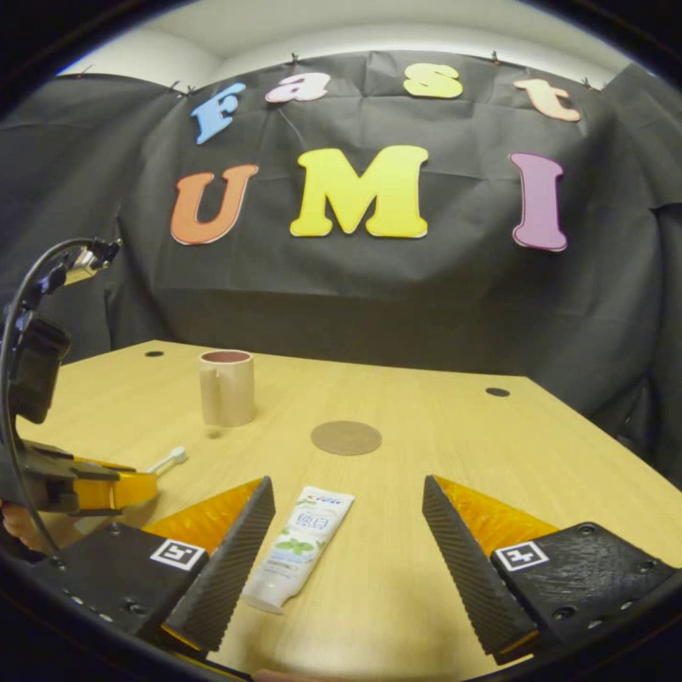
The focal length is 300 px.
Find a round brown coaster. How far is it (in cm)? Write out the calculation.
Location: (341, 437)
Opposite edges: (312, 438), (381, 438)
Size in pixels = 381 - 312 = 69 px
True size: about 9.2 cm
Distance = focal length * true size / size in pixels = 300 * 9.2 / 69 = 40.0 cm
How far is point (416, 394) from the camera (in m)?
0.57
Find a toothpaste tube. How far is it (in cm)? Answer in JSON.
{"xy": [274, 569], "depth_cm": 13.9}
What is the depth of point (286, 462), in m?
0.32
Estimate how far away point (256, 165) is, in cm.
70.9
